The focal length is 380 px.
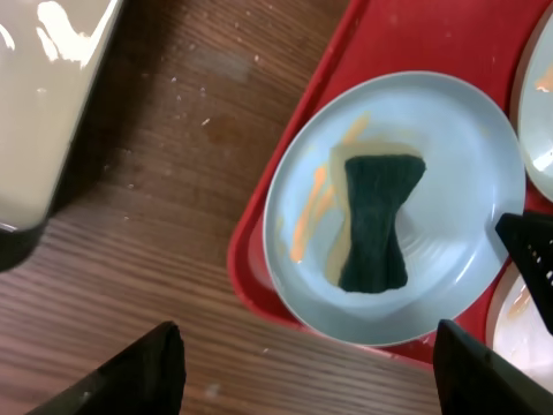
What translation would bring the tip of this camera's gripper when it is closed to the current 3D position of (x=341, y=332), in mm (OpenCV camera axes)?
(37, 51, 158)

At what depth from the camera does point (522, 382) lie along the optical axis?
0.061 meters

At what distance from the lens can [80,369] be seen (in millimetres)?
245

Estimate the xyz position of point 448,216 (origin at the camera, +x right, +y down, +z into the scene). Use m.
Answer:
(0.124, 0.006, 0.258)

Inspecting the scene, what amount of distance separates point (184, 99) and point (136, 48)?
0.109 ft

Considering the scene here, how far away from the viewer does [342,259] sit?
25.3 cm

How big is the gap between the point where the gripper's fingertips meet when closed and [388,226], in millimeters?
138

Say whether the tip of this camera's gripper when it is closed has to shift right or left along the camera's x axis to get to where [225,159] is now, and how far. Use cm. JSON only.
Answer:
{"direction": "left", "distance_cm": 3.7}

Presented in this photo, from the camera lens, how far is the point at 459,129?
239mm

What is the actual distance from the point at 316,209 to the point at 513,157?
5.39 inches

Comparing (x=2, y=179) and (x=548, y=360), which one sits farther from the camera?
(x=548, y=360)

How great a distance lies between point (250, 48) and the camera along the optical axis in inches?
8.16

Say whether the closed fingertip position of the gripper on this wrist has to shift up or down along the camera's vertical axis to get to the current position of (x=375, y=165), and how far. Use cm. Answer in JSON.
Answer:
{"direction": "up", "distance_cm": 5.8}

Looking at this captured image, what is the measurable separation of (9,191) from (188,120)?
3.84 inches

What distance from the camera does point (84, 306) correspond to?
233 millimetres

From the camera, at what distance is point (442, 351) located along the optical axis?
0.280 ft

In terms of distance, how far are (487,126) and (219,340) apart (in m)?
0.228

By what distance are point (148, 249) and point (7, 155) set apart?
0.084m

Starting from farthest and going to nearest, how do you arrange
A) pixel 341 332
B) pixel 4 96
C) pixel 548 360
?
pixel 548 360 → pixel 341 332 → pixel 4 96

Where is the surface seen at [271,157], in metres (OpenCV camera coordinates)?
(-0.003, -0.030, 0.226)

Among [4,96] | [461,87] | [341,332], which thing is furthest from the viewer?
[341,332]

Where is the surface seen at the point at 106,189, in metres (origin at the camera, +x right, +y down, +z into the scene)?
(-0.094, -0.010, 0.216)

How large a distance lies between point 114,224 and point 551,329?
0.254 metres

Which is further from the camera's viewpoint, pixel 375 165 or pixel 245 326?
pixel 245 326

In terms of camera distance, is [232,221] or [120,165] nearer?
[120,165]

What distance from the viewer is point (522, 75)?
0.226 m

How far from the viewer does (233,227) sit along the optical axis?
9.27 inches
